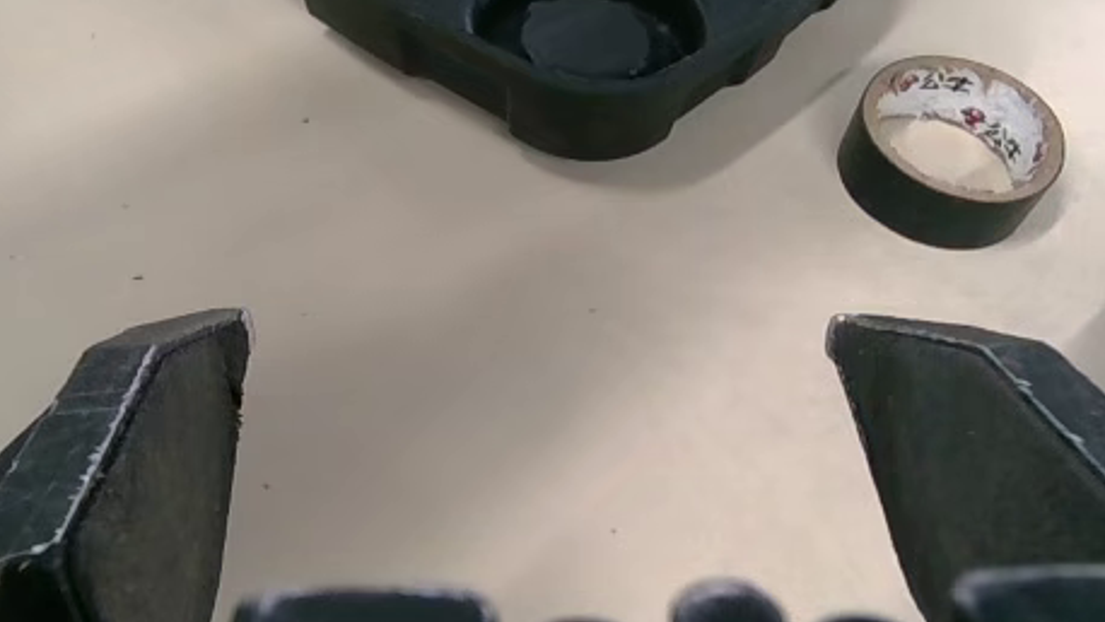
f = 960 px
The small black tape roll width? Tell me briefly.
Approximately 0.046 meters.
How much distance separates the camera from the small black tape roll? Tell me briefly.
Around 0.246 meters.
